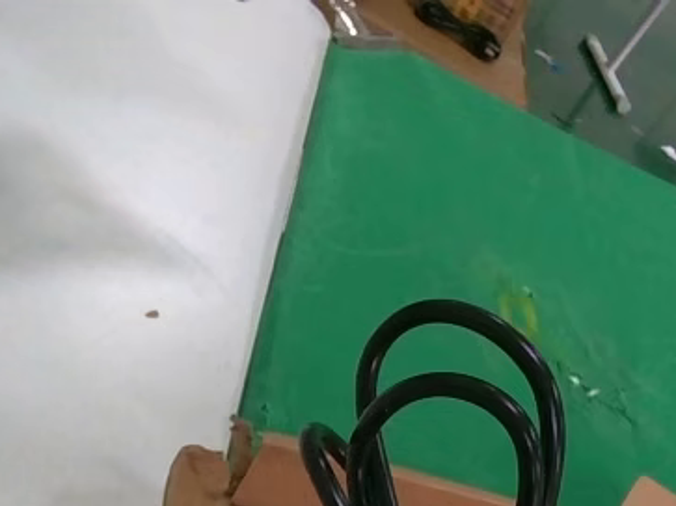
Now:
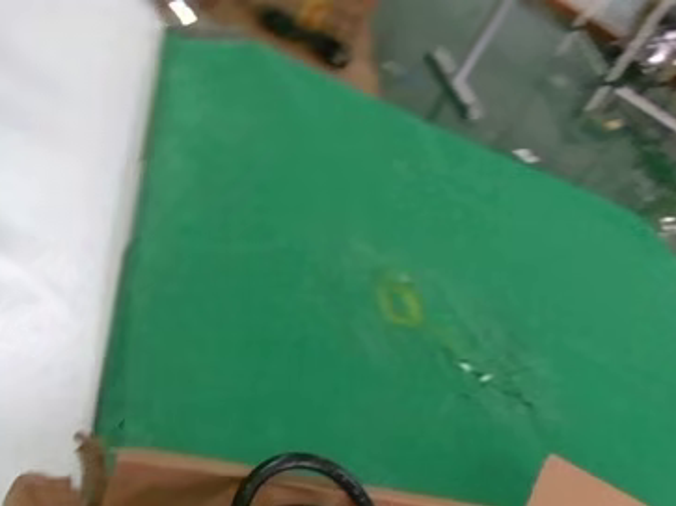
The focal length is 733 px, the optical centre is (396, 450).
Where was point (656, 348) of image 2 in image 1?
out of view
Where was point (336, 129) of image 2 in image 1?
[478, 139]
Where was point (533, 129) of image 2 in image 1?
out of view
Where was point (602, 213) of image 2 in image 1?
out of view
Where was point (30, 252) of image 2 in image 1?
[200, 248]
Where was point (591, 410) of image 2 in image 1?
out of view
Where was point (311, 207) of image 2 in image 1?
[447, 216]
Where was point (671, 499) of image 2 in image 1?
out of view
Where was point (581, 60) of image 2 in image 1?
out of view
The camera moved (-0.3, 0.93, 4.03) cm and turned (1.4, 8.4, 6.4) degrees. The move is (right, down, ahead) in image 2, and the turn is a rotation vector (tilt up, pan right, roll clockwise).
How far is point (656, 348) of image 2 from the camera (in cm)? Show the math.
Match in image 1: out of view, so can't triangulate
Depth: about 65.4 cm
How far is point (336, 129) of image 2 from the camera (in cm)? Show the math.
Match in image 1: (478, 139)
Lens distortion: small
Corrected for the turn = (478, 139) rotated by (-1.4, -8.4, -6.4) degrees = (336, 159)
Shift in y = 159 - 129 = 30 px
Pixels from centre = 159 - 450 = -291 px
Depth = (focal length * move down - pixels from centre * move ahead) / shift = (733 * 0.93 - (-291) * 4.03) / 30 = (681.69 - (-1172.73)) / 30 = 1854.42 / 30 = 61.8 cm
